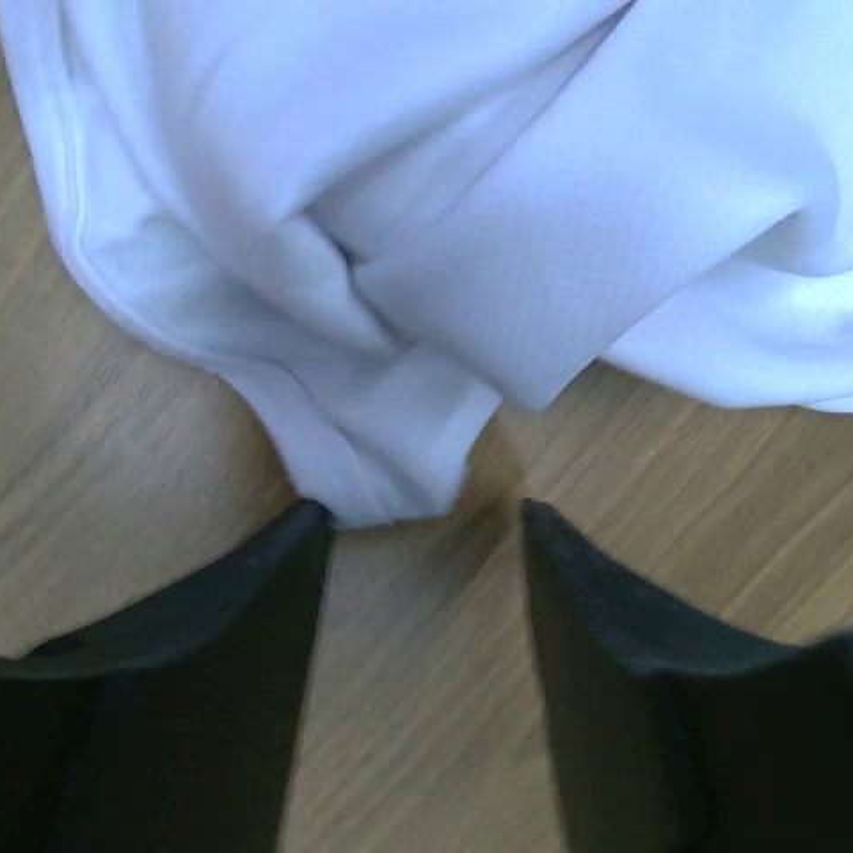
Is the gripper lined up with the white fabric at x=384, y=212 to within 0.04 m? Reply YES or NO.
NO
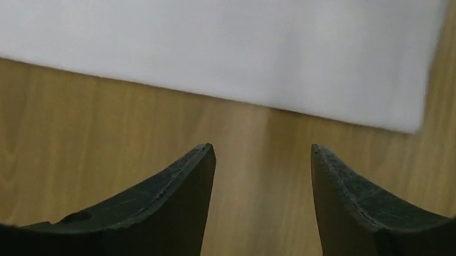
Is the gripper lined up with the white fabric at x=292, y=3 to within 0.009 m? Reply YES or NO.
NO
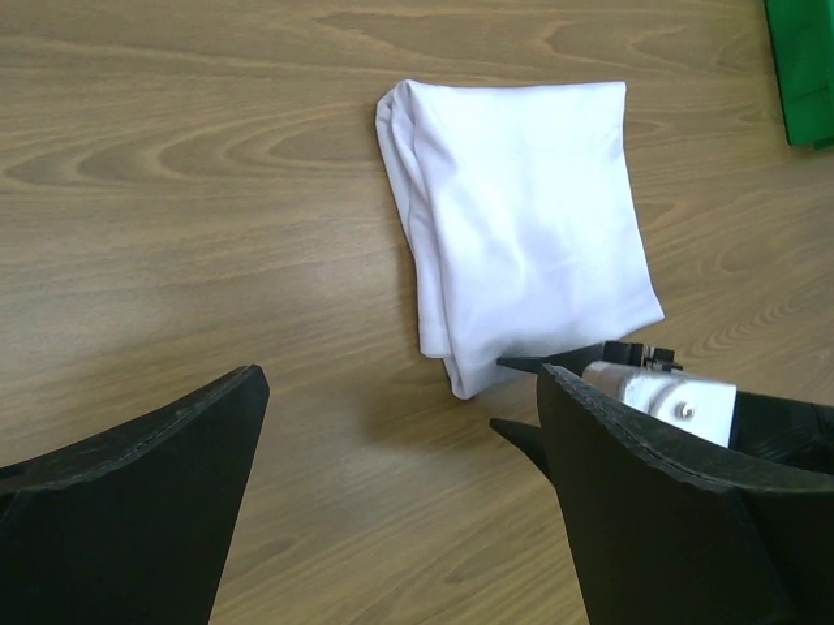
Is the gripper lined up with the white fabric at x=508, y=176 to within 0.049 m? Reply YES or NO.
NO
